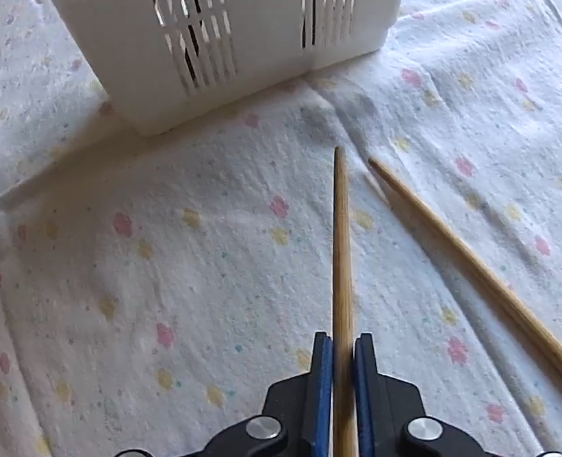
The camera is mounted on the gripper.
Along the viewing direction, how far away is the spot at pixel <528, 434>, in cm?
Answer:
I'd estimate 13.0 cm.
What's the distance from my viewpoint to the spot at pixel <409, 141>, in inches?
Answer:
About 7.1 in.
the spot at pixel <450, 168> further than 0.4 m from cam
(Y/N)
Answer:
N
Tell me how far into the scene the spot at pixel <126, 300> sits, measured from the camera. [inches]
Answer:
Estimated at 6.4 in.
